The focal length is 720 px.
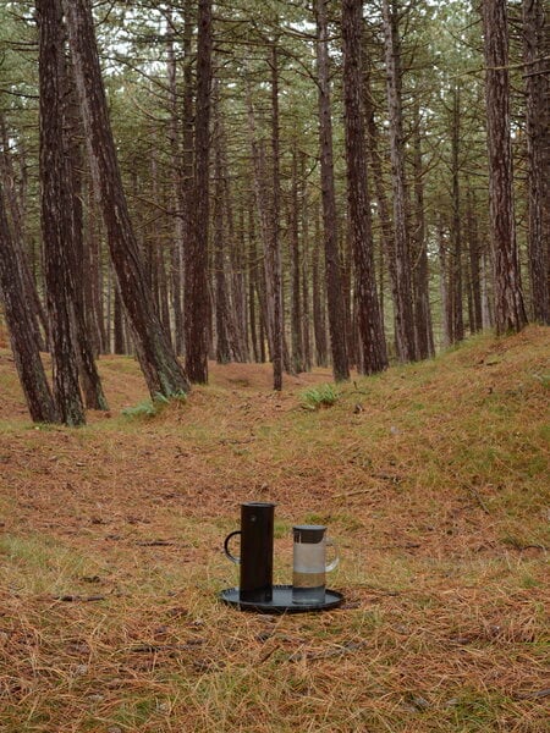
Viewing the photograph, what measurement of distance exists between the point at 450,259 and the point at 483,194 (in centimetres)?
356

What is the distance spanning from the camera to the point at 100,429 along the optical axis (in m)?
11.5

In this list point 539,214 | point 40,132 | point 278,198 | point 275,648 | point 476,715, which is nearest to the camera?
point 476,715

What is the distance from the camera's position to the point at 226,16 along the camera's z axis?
2142 cm

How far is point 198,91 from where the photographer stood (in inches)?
585

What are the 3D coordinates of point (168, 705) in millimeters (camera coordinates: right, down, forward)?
(-451, 1429, 3031)

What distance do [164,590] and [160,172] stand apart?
26.4m

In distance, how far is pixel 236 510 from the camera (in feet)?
25.7

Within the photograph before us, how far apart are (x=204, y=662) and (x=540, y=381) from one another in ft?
22.9

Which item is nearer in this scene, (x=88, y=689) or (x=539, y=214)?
(x=88, y=689)

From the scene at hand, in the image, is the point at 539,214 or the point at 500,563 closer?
the point at 500,563

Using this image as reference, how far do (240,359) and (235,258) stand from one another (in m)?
8.48

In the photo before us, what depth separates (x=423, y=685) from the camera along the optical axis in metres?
3.24

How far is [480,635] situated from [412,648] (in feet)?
1.32

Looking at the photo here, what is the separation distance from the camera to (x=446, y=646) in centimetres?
362

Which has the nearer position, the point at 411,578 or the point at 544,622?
the point at 544,622

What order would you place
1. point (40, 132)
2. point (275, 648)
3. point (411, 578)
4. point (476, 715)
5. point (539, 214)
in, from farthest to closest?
point (539, 214) > point (40, 132) > point (411, 578) > point (275, 648) > point (476, 715)

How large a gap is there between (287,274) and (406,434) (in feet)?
133

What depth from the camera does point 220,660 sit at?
3.44 m

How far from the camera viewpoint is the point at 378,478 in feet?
28.0

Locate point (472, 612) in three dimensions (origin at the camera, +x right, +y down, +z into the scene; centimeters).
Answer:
(111, 139, 405)

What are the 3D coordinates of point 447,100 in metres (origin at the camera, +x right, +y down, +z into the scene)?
(6.22, -9.56, 25.88)

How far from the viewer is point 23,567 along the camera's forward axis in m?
4.97
